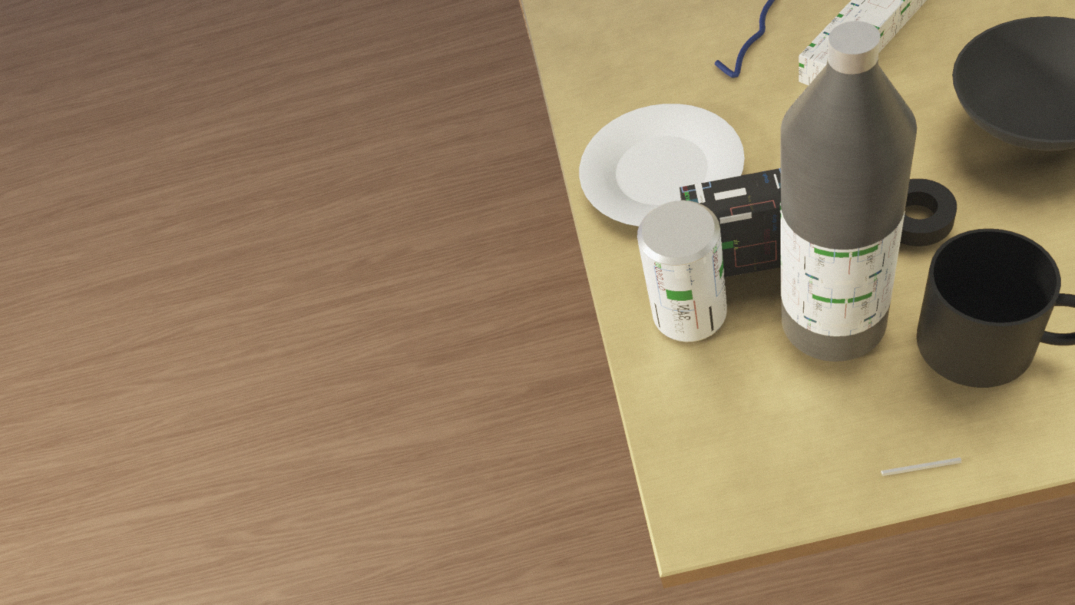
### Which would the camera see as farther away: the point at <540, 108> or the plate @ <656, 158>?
the point at <540, 108>

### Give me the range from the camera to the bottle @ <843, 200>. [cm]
64.6 cm

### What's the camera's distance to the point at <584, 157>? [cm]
98.7 cm

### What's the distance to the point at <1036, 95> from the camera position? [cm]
92.5 cm

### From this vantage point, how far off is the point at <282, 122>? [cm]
246.5 cm

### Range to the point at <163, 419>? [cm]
200.1 cm

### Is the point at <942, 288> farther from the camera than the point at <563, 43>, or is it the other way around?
the point at <563, 43>

